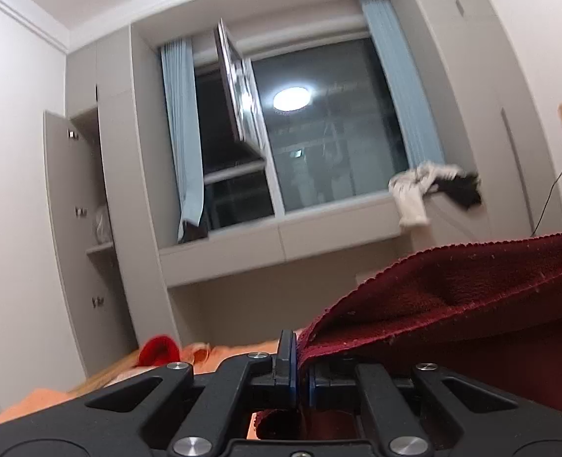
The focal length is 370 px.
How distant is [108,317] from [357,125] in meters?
2.221

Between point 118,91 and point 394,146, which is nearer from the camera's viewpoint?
point 118,91

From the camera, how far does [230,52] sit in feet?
7.313

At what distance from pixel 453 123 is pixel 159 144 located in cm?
183.0

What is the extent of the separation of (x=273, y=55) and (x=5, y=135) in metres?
2.017

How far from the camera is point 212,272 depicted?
6.399ft

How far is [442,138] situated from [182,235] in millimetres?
1739

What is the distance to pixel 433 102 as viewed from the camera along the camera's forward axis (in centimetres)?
216.7

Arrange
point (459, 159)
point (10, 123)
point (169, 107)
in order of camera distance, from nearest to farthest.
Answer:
point (10, 123)
point (459, 159)
point (169, 107)

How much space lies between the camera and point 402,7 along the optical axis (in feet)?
6.984

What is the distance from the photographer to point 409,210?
69.27 inches

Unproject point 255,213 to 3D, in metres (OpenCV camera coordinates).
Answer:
(-0.185, -0.111, 2.689)

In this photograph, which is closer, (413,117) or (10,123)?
(10,123)

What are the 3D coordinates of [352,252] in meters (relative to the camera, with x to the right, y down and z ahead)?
(0.460, 0.154, 2.343)

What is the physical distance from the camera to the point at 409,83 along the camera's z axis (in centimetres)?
228.1

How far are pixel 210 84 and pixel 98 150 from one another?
980mm

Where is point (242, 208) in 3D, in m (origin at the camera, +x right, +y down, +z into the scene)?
(-0.284, -0.145, 2.708)

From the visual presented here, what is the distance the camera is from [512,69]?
69.81 inches

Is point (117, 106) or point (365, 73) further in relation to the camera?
point (365, 73)

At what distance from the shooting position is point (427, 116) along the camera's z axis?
2245 millimetres

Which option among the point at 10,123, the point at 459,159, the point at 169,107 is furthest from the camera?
the point at 169,107

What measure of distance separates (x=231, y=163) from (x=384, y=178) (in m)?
1.136

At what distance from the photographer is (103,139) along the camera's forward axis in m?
2.059
